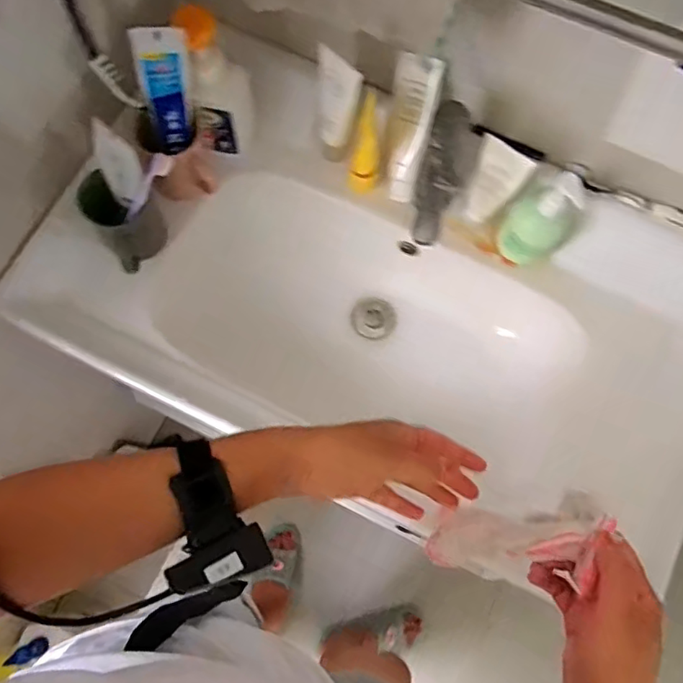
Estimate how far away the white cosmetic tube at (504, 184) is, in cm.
68.1
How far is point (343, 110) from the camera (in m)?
0.672
